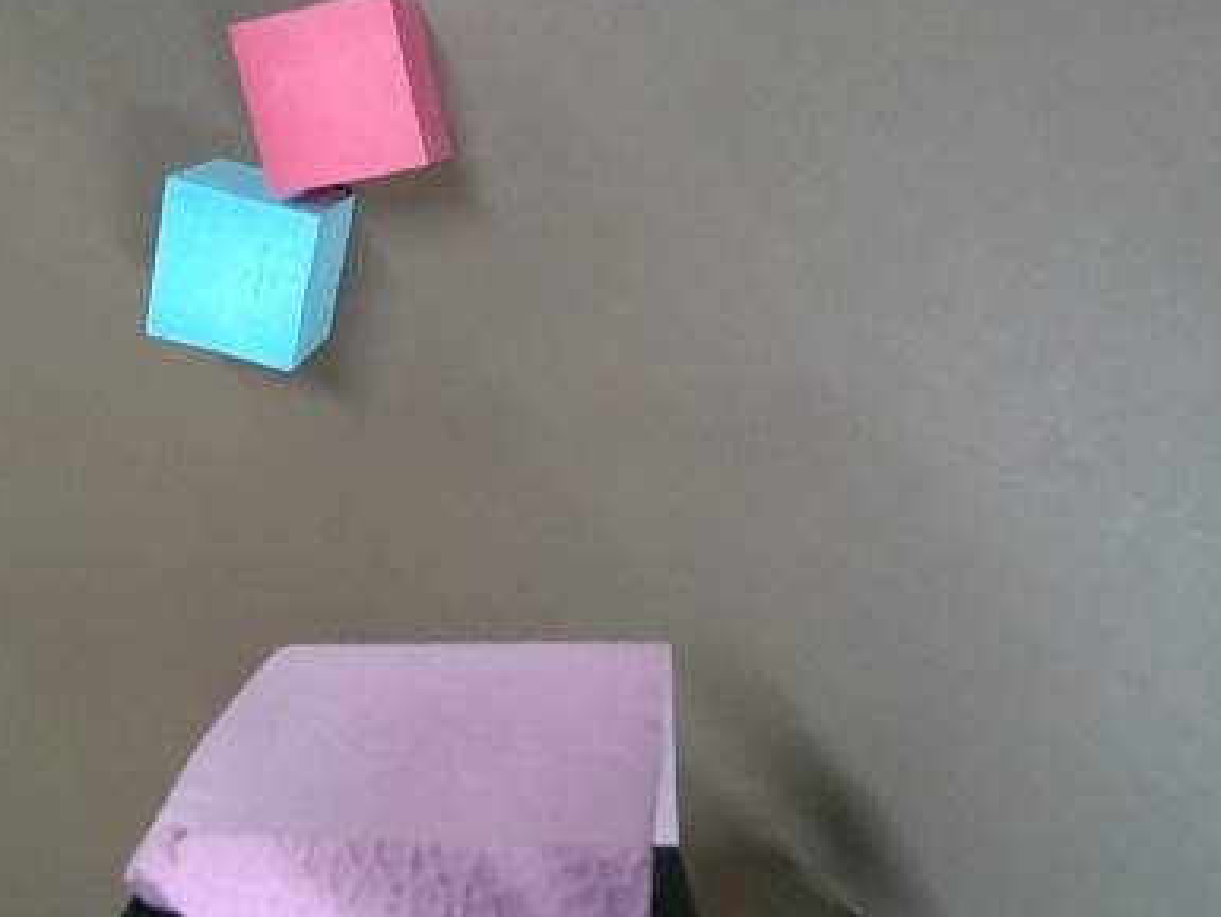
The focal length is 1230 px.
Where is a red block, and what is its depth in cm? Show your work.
Pixel: (337, 87)
Edge pixels: (323, 5), (364, 178)
Apparent size = √((364 - 323)² + (178 - 5)²) = 178 px
True size ≈ 6.0 cm
Depth = focal length · true size / apparent size = 1230 · 6.0 / 178 = 41.5 cm
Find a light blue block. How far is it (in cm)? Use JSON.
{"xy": [248, 261], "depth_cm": 45.5}
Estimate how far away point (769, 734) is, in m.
0.566
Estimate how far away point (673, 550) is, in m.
0.540
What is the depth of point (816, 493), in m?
0.524
